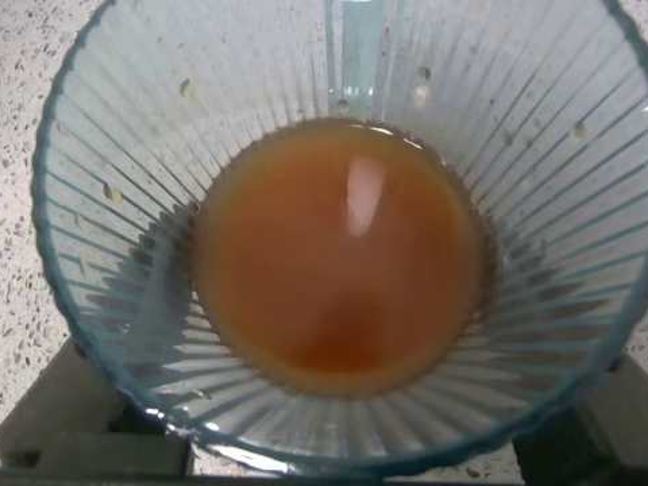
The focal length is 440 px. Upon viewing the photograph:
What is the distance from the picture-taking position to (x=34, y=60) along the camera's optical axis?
21.0cm

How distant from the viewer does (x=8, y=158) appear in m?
0.193

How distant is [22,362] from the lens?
0.164m

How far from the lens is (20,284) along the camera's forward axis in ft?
0.569

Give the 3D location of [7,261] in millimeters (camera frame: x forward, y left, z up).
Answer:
(177, 136, -8)

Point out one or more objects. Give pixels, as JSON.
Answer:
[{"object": "cup wall", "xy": [127, 161]}]

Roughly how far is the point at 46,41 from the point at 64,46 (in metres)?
0.012

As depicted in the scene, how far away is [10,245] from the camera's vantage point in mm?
179

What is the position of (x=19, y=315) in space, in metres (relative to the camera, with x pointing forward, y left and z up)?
(0.170, 0.125, -0.030)

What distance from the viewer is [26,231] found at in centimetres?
18.1

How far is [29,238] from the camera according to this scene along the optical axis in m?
0.180

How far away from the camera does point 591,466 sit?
0.072 m
